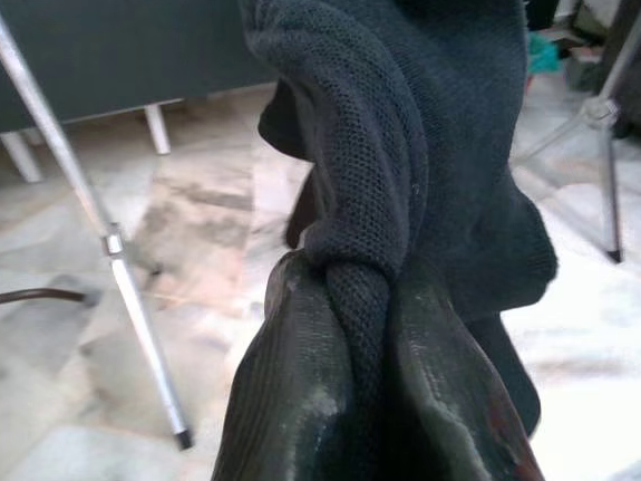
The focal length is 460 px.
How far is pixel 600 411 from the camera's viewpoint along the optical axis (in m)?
0.837

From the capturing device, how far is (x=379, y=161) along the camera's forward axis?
0.072 meters

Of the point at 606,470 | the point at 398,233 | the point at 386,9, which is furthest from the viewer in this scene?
the point at 606,470

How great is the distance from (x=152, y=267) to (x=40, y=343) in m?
0.276

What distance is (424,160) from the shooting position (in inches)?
3.35

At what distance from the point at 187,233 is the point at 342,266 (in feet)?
3.782

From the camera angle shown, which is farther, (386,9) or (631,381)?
(631,381)

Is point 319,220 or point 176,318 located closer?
point 319,220

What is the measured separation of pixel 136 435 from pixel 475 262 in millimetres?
850

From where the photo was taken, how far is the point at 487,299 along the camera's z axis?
130 mm

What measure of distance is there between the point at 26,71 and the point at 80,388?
1.962 feet

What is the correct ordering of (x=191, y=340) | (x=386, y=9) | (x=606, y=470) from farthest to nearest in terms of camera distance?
(x=191, y=340) > (x=606, y=470) > (x=386, y=9)

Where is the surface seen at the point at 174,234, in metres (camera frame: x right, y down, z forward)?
(-0.381, -0.015, 1.165)

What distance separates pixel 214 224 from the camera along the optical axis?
3.902ft

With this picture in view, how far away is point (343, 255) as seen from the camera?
0.225 feet

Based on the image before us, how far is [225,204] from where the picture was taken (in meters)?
1.247

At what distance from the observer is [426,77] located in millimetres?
94

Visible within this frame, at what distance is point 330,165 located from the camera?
7.3 cm

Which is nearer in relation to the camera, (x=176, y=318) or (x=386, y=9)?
(x=386, y=9)

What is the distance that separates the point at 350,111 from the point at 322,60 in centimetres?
1.3

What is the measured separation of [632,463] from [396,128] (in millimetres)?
962

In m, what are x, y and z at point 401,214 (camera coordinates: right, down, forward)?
(0.013, -0.004, 0.073)

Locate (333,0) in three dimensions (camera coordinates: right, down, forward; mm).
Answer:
(3, -49, 91)
